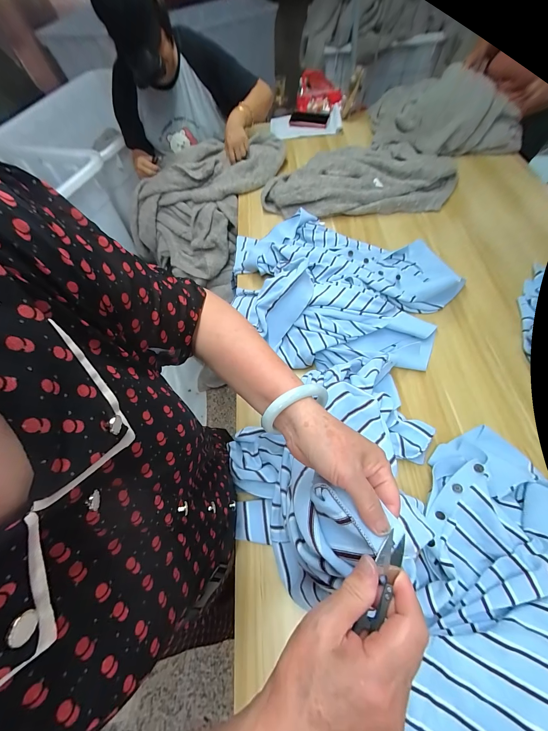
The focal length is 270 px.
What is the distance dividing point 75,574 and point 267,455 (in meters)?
0.363

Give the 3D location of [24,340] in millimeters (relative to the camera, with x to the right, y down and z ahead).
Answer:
(-124, -12, 133)

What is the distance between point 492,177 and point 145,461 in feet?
3.693

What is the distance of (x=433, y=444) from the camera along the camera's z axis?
52.0 centimetres

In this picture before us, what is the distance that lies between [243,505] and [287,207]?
86.8cm

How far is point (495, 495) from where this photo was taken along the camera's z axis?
0.432 meters

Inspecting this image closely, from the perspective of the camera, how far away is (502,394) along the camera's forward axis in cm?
60.7

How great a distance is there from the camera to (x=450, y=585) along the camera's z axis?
0.387 meters

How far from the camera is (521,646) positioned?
33.3 cm

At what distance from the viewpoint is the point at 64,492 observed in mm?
140

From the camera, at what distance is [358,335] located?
62.3 cm

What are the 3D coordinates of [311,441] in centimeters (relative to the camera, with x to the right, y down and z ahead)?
(3.1, 6.1, 21.8)

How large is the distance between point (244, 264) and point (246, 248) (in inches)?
3.93

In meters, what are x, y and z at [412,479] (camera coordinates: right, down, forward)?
(0.260, 0.215, 0.504)

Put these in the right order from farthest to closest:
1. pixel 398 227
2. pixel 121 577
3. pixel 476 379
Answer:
pixel 398 227, pixel 476 379, pixel 121 577

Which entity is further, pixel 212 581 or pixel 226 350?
pixel 212 581

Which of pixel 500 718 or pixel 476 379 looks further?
pixel 476 379

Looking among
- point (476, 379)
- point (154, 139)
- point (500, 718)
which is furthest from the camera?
point (154, 139)

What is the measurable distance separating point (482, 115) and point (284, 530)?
1.293 m

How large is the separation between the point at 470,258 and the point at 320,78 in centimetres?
112.2

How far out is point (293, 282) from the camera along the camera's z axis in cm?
58.9

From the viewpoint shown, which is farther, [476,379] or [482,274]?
[482,274]

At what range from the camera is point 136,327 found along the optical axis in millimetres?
228
